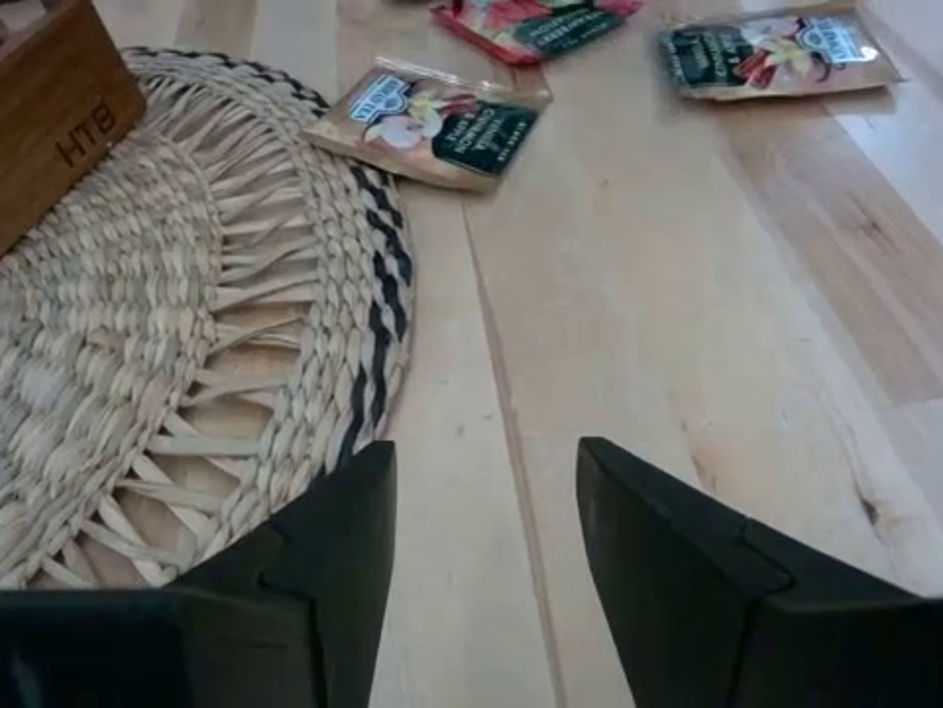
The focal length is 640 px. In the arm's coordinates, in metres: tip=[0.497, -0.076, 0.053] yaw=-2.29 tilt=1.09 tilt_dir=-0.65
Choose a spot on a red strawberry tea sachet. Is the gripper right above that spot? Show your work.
Red strawberry tea sachet: at (521, 42)
Spot straight below the gripper: (507, 583)
Offset right in the image ≈ 0.027 m
Offset up in the image ≈ 0.224 m
Image right, in the arm's axes = (cos(yaw), sin(yaw)) = (cos(-2.29), sin(-2.29)) = (-0.659, -0.752)
Image up, in the arm's axes = (-sin(yaw), cos(yaw)) = (0.752, -0.659)
Move = offset right * image right + offset up * image up = 0.027 * (-0.659, -0.752) + 0.224 * (0.752, -0.659) = (0.151, -0.168) m
Goal = tip + move = (0.497, -0.076) + (0.151, -0.168) = (0.648, -0.244) m
Length of the move = sqrt(0.151^2 + (-0.168)^2) = 0.226 m
Lined up (within 0.02 m)? 0.226 >= 0.02, so no
